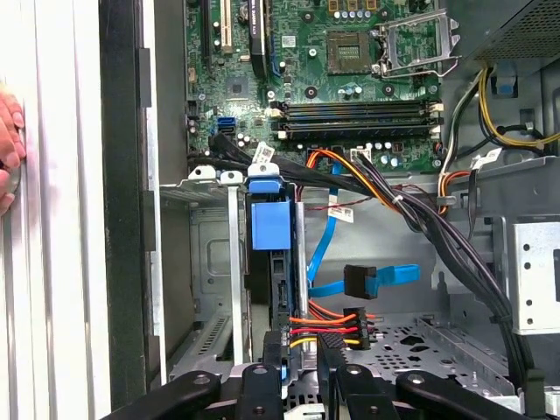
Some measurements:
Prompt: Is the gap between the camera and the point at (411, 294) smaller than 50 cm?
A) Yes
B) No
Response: A

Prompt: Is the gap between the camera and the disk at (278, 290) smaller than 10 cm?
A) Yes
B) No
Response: B

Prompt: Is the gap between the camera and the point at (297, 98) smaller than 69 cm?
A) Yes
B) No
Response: A

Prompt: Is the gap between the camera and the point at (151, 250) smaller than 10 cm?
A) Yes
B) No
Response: B

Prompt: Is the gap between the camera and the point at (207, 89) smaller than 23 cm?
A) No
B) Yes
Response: A

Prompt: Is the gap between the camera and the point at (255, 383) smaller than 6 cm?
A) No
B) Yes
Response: A

